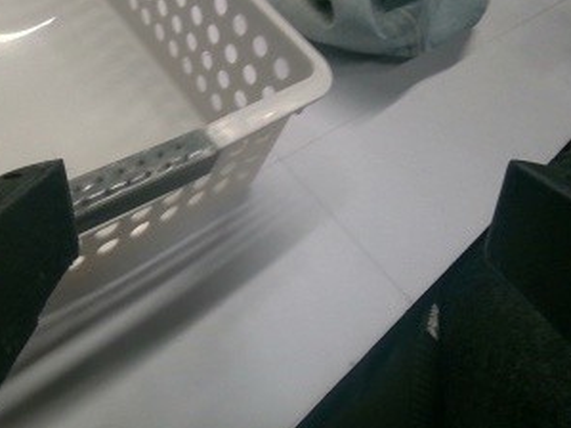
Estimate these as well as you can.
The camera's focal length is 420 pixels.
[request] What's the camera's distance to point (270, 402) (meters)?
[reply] 0.175 m
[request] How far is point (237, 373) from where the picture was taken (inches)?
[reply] 7.0 in
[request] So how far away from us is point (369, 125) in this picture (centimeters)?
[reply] 28.3 cm
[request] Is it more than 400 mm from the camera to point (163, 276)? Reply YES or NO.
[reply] NO
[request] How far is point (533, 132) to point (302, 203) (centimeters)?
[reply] 22.0 cm
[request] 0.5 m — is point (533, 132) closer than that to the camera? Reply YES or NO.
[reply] YES
